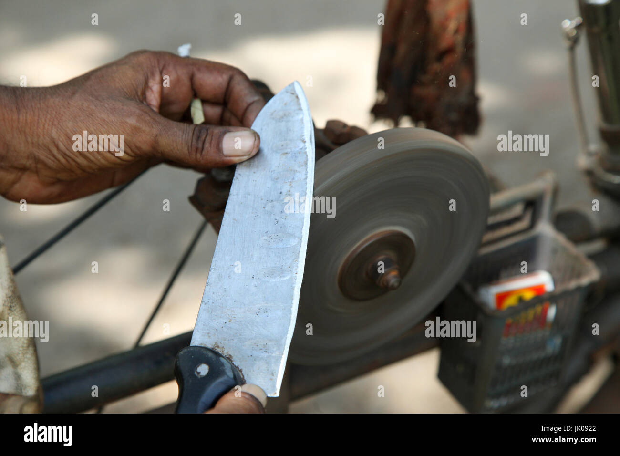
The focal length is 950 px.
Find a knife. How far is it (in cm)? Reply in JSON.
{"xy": [254, 262], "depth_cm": 52.8}
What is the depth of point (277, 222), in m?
0.52
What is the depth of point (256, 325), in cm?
51.8
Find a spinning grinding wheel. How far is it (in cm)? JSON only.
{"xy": [386, 240], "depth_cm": 57.9}
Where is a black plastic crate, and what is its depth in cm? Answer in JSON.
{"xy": [514, 326], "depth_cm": 67.4}
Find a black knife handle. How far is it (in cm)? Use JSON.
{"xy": [202, 378], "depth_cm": 48.3}
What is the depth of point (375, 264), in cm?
57.8
